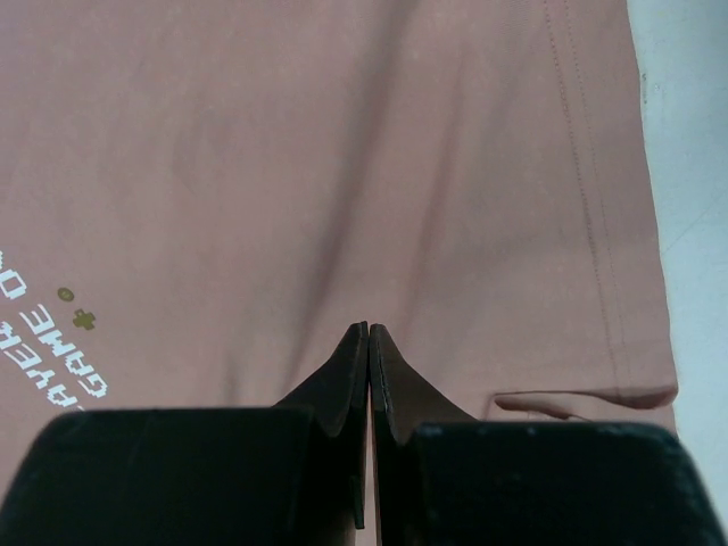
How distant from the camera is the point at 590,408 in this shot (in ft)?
0.71

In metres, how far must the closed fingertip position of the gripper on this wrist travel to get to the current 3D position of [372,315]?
0.05

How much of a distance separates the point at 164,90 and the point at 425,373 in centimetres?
16.2

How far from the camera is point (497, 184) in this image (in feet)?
0.58

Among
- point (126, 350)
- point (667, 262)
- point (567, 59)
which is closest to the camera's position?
point (567, 59)

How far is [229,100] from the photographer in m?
0.17

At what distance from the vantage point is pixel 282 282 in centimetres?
19.6

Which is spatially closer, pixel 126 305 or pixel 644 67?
pixel 644 67

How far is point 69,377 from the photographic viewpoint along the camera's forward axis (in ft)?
0.72

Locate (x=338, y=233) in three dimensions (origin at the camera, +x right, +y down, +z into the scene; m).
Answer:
(-0.015, -0.019, 0.187)

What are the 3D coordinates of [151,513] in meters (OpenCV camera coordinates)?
(-0.015, 0.016, 0.030)

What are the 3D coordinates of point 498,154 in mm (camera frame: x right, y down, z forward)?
(49, -49, 174)

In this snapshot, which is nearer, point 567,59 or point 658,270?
point 567,59

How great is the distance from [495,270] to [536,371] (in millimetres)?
56

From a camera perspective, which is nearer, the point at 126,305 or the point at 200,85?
the point at 200,85

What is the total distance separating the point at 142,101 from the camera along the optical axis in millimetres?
172

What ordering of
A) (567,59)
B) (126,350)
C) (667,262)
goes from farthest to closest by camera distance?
(126,350) > (667,262) > (567,59)

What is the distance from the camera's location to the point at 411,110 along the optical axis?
16.9cm

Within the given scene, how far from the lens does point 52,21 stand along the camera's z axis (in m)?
0.16

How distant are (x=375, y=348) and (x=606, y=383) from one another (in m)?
0.15

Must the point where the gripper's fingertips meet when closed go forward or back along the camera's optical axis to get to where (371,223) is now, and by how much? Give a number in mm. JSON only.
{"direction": "forward", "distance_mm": 36}

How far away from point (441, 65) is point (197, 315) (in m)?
0.15

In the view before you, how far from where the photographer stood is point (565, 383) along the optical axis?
0.21m

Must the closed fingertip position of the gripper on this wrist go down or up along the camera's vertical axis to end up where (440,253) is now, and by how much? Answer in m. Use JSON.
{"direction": "up", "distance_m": 0.029}

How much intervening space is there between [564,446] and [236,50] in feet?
0.58

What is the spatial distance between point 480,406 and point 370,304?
7.6 cm

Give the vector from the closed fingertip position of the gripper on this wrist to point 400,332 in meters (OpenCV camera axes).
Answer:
(0.014, 0.006, 0.054)
